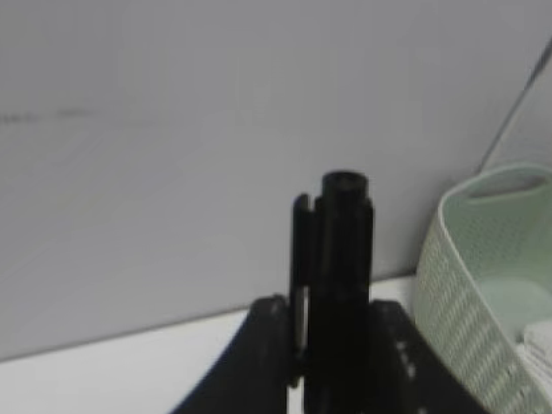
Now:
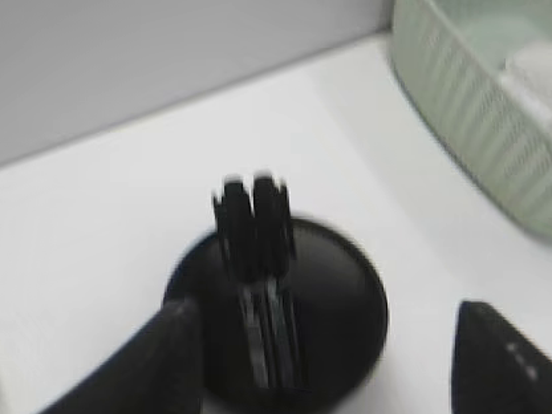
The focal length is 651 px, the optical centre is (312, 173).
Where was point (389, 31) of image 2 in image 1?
[413, 275]
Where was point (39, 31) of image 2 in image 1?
[87, 234]
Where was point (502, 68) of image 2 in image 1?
[520, 340]
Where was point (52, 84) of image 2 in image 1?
[80, 283]
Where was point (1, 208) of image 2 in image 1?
out of view
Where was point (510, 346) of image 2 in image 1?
on the gripper
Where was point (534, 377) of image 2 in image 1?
on the gripper
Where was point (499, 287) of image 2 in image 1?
out of view
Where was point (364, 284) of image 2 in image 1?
out of view
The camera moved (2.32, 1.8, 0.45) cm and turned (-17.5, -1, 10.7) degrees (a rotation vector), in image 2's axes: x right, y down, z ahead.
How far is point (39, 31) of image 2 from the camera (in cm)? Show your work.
In image 1: (87, 234)
Lens distortion: small
Without the rotation = (87, 234) rotated by (17.5, 1, -10.7) degrees = (94, 75)
Shift in x = 94 − 39 = 55 px
Pixels from centre = 94 − 312 = -218 px
Depth = (focal length × move right − pixels from centre × move ahead) ÷ shift = (651 × 2.32 − (-218) × 0.45) ÷ 55 = (1510.32 − (-98.1)) ÷ 55 = 1608.42 ÷ 55 = 29.2 cm
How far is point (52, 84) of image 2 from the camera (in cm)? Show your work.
In image 1: (80, 283)
Lens distortion: small
Without the rotation = (80, 283) rotated by (17.5, 1, -10.7) degrees = (101, 123)
Shift in x = 101 − 52 = 49 px
Pixels from centre = 101 − 312 = -211 px
Depth = (focal length × move right − pixels from centre × move ahead) ÷ shift = (651 × 2.32 − (-211) × 0.45) ÷ 49 = (1510.32 − (-94.95)) ÷ 49 = 1605.27 ÷ 49 = 32.8 cm
